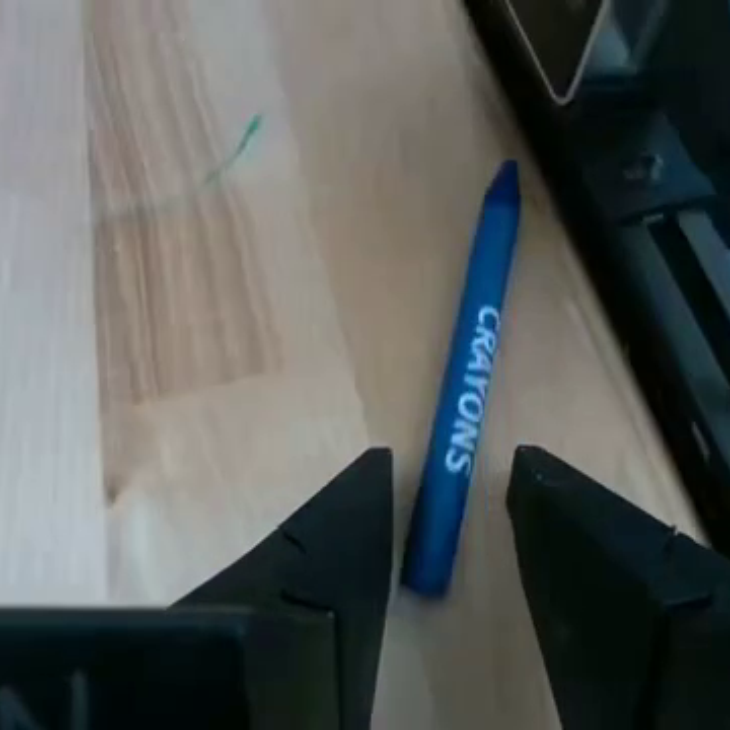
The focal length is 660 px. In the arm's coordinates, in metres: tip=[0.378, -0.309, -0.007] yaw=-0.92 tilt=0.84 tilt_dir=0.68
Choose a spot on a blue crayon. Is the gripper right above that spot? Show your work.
Blue crayon: at (467, 394)
Going straight down, the gripper lands at: (454, 485)
Error right in the picture ≈ 0.003 m
Error up in the picture ≈ 0.015 m
Picture right, in the arm's axes = (cos(yaw), sin(yaw)) = (cos(-0.92), sin(-0.92)) = (0.606, -0.796)
Picture up, in the arm's axes = (-sin(yaw), cos(yaw)) = (0.796, 0.606)
Move = error right * picture right + error up * picture up = 0.003 * (0.606, -0.796) + 0.015 * (0.796, 0.606) = (0.014, 0.007) m
New position = tip + move = (0.378, -0.309) + (0.014, 0.007) = (0.392, -0.302) m
Distance to move = sqrt(0.014^2 + 0.007^2) = 0.016 m
Lined up (within 0.02 m)? 0.016 < 0.02, so yes
